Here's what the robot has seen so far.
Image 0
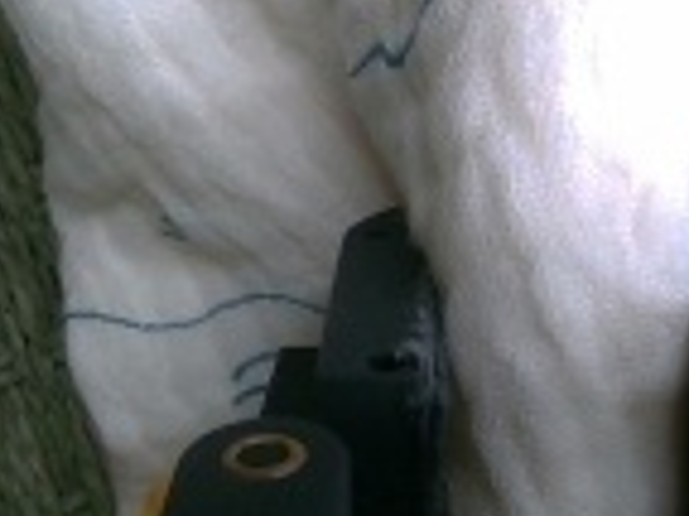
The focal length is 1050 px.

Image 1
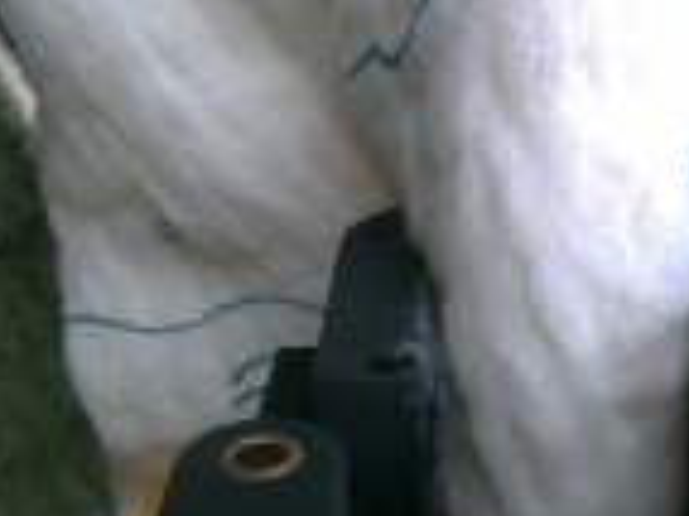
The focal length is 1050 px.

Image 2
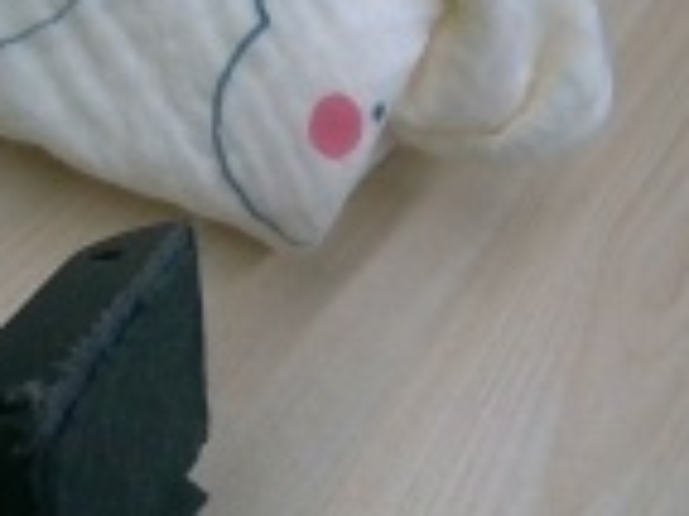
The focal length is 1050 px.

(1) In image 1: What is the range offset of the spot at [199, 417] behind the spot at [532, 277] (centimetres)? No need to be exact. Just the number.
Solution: 4
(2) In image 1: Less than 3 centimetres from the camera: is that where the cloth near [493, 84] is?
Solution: No.
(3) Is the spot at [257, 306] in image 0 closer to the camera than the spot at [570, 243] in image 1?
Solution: No.
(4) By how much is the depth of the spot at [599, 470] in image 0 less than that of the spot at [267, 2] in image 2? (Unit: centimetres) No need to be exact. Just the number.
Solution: 6
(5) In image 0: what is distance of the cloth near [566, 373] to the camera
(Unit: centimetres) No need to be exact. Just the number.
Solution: 8
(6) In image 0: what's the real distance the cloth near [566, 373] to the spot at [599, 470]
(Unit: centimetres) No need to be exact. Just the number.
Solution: 1
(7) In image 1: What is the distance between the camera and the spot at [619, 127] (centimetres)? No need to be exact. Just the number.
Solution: 8
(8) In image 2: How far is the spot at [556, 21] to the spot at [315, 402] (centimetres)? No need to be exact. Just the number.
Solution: 7
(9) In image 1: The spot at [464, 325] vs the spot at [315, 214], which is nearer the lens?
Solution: spot at [464, 325]
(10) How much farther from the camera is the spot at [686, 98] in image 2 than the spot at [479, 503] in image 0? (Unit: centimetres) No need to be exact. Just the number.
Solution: 15
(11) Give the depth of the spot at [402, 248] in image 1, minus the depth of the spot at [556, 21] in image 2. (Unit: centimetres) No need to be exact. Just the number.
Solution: -6
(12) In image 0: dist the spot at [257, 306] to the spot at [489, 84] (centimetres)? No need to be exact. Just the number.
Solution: 5
